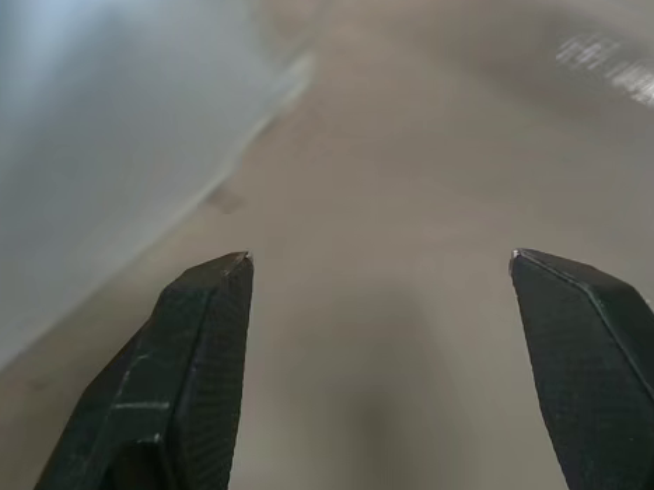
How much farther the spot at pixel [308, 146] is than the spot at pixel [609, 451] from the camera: 0.069 metres.
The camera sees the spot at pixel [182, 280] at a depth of 0.081 metres.
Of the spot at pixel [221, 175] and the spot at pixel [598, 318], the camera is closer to the spot at pixel [598, 318].
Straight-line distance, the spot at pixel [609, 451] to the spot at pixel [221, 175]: 0.090 metres.
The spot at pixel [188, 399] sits 0.063 metres from the camera.
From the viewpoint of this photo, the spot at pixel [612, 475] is 0.067 metres away.
